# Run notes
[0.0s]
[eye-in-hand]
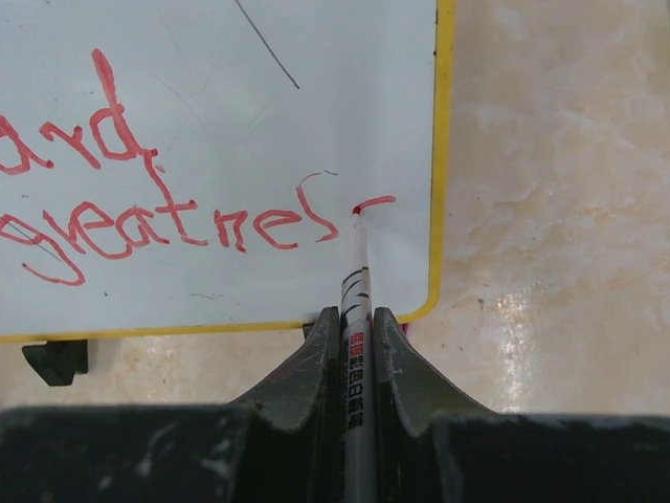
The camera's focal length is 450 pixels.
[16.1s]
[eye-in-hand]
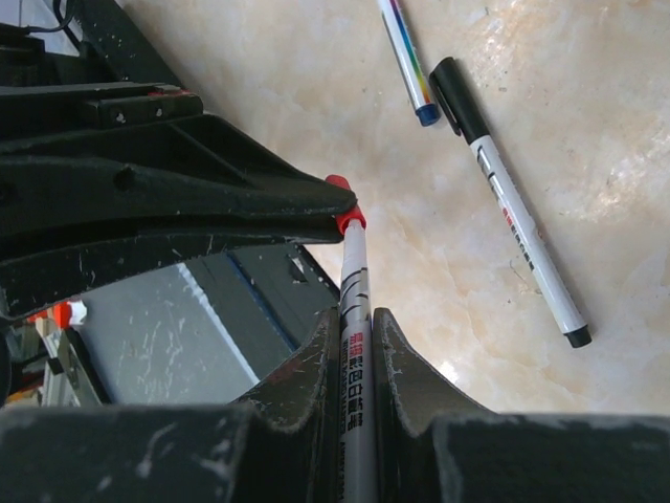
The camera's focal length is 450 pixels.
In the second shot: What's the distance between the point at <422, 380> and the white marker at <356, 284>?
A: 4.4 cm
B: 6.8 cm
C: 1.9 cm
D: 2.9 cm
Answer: B
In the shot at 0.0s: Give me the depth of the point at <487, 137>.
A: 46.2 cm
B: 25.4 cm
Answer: B
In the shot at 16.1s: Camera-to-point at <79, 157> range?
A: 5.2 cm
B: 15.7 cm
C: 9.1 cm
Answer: B
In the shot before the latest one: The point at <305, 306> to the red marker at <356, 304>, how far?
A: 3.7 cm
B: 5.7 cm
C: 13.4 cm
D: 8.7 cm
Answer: D
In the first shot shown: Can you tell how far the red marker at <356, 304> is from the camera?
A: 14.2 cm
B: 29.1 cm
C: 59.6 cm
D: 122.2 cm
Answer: A
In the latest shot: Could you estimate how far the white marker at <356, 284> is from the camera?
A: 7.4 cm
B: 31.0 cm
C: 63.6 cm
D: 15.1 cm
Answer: D
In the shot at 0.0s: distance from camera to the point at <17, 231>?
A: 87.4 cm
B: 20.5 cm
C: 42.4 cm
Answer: B
